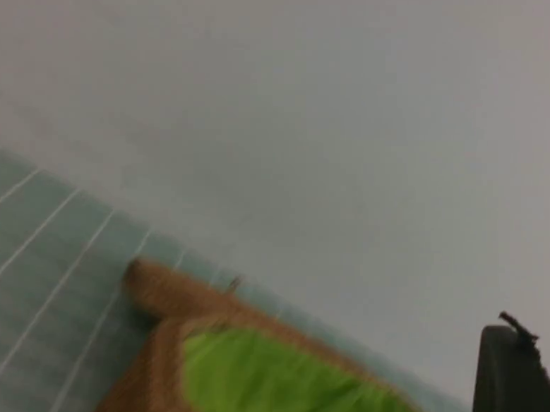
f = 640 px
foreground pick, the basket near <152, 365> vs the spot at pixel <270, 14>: The basket near <152, 365>
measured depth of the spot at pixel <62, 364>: 523 mm
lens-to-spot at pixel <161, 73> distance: 687 mm
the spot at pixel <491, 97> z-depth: 658 mm
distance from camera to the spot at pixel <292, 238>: 760 mm
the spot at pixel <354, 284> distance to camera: 779 mm
